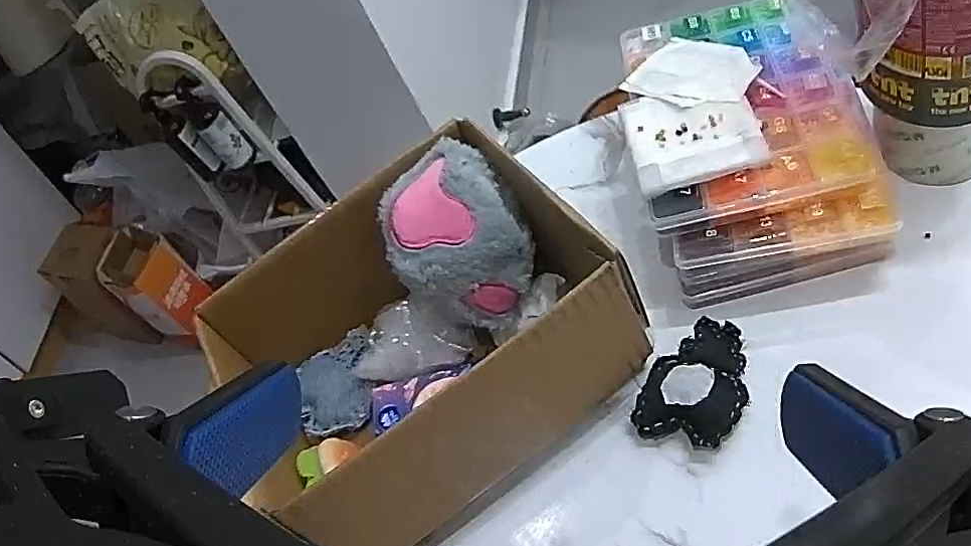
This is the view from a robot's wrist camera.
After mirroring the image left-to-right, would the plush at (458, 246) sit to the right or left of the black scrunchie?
right
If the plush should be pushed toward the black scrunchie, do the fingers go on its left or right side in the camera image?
left
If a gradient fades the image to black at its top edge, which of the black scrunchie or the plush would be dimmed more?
the plush
